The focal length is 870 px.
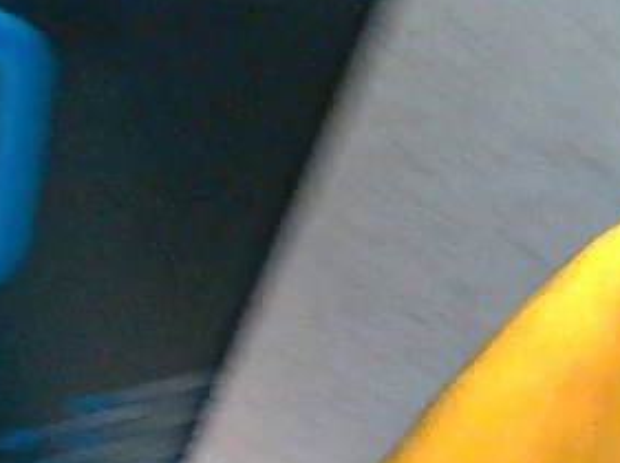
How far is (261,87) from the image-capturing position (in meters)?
0.36

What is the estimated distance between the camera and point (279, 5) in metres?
0.33

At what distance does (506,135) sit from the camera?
1.053 feet

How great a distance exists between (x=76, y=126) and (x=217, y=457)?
0.27 m

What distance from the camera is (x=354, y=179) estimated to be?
388mm

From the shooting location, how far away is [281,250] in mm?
439

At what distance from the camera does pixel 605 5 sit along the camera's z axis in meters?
0.29

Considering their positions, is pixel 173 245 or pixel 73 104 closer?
pixel 73 104

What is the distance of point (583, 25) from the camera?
294 mm

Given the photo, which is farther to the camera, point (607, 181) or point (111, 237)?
point (111, 237)

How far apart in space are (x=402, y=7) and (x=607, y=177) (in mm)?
110

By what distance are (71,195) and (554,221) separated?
182 mm

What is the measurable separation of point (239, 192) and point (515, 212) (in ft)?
0.42

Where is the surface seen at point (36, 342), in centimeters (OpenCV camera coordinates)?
(-13.0, 5.2, 39.8)

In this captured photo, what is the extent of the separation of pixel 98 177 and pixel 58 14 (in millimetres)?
78

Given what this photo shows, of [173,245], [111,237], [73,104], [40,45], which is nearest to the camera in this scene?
[40,45]

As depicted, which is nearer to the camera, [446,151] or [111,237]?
[446,151]

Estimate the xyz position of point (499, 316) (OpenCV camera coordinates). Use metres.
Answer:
(0.070, 0.032, 0.333)

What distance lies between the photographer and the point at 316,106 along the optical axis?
1.260ft

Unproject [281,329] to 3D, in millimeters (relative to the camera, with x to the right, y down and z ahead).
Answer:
(-15, 51, 448)

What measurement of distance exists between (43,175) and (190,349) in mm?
171

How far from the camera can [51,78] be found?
0.30 m

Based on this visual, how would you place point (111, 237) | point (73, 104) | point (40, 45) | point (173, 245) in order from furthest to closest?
point (173, 245)
point (111, 237)
point (73, 104)
point (40, 45)
